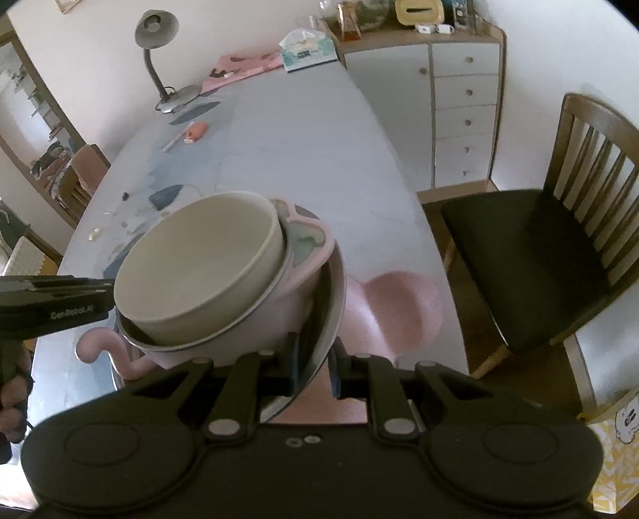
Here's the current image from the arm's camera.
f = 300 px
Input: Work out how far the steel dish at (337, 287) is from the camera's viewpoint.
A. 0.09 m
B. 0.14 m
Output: B
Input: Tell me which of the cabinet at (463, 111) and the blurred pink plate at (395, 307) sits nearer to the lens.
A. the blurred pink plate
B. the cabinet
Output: A
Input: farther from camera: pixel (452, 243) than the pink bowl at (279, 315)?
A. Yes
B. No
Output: A
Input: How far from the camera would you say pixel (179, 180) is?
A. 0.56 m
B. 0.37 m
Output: A
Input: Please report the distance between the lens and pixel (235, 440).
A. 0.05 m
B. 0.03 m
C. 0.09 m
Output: A
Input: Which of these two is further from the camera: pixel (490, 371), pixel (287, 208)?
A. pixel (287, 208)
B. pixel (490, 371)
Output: B
